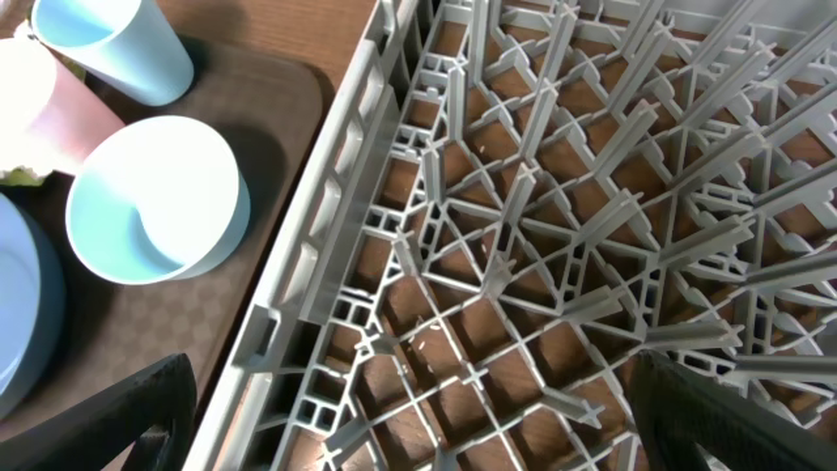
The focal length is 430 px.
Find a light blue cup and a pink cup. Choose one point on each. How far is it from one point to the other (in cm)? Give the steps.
Light blue cup: at (158, 202), depth ~ 32.8 cm
Pink cup: at (59, 122), depth ~ 27.7 cm
Offset across the image ~ 6.0 cm
Depth offset = 32.8 - 27.7 = 5.1 cm
Total distance = sqrt(offset across the image**2 + depth offset**2) = sqrt(6.0**2 + 5.1**2) = 7.9 cm
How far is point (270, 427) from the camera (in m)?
0.260
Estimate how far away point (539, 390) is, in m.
0.271
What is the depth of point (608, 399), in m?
0.263
